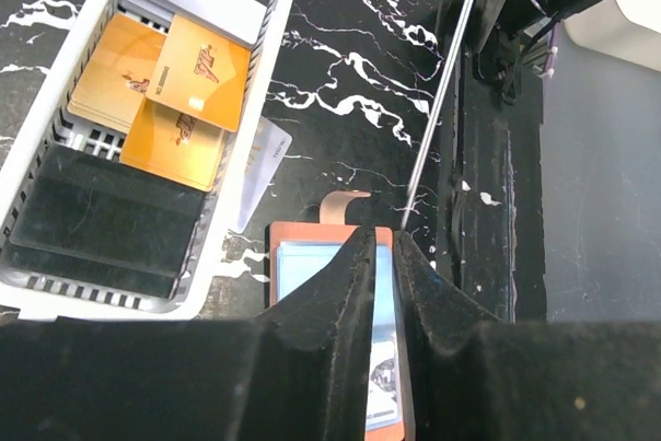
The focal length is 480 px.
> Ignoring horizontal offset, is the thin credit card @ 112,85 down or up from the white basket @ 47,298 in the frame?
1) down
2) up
2
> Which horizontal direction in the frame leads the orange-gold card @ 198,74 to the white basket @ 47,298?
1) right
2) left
2
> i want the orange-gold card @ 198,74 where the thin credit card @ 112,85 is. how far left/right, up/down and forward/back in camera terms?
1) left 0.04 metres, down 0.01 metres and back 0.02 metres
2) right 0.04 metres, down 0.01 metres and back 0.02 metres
1
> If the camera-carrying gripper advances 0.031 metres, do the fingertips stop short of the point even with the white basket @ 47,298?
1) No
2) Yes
1
